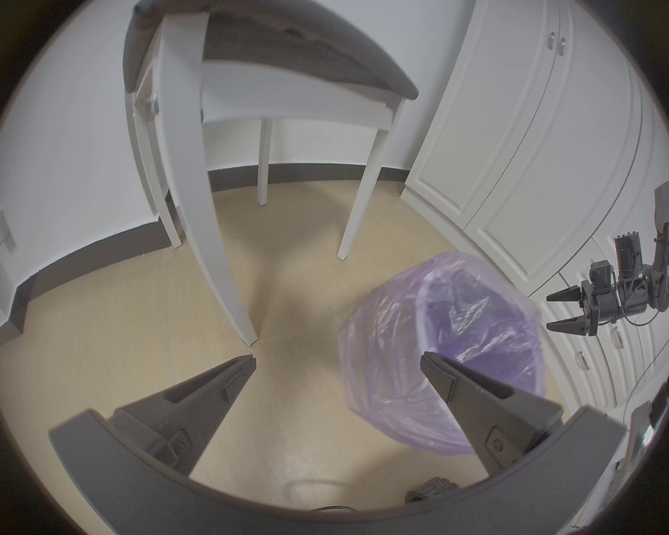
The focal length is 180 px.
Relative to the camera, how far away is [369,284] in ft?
1.610

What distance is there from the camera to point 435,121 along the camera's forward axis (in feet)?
2.010

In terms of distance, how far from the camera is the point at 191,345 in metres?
0.283

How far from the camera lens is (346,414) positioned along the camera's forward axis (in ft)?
0.900

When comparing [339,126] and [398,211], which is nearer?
[339,126]

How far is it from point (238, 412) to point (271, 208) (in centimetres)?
61.0

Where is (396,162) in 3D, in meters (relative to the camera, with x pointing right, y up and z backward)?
(0.390, 0.670, -0.997)

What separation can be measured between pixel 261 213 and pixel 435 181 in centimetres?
77.2

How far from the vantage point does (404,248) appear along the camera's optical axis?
638 millimetres

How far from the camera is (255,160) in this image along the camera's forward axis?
624 mm

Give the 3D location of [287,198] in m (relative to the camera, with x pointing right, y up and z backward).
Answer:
(-0.186, 0.283, -0.685)

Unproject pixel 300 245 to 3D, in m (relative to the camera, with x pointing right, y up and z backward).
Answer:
(-0.099, 0.071, -0.529)

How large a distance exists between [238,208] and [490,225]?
0.978 m

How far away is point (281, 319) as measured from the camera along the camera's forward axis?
37.1cm

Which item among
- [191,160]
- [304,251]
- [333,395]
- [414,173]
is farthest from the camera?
[414,173]

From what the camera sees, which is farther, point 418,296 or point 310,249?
point 310,249

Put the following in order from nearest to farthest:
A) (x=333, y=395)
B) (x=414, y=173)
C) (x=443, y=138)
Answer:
(x=333, y=395)
(x=443, y=138)
(x=414, y=173)

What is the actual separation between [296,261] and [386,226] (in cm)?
41.3

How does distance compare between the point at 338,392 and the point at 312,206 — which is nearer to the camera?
the point at 338,392

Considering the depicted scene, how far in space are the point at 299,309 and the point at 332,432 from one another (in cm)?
25.7

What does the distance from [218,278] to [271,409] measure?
25.3 centimetres

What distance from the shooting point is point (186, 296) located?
0.342 metres

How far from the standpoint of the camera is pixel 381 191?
93.7 centimetres
